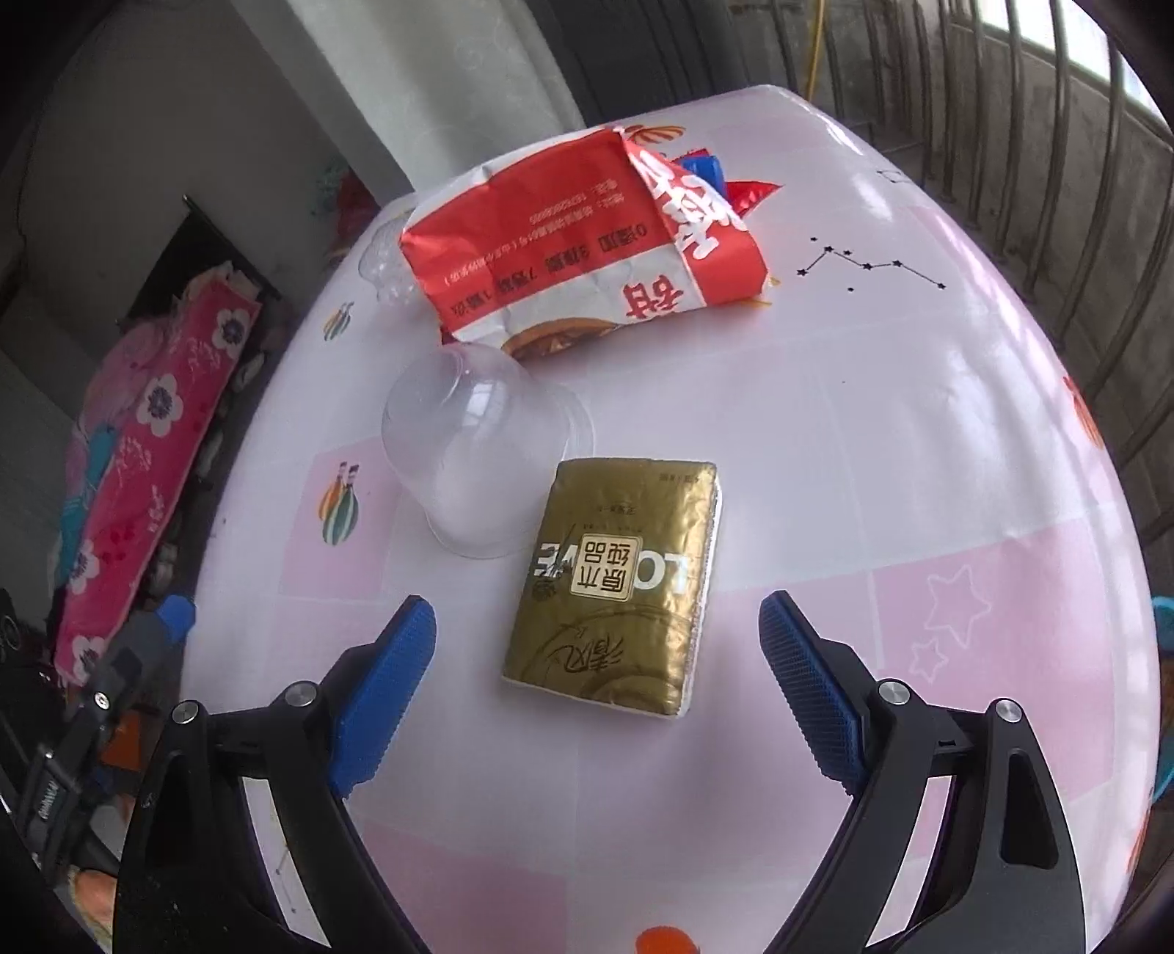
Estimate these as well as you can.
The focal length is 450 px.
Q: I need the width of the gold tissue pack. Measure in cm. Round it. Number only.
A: 5
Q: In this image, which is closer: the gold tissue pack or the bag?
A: gold tissue pack
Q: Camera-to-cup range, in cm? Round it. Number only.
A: 15
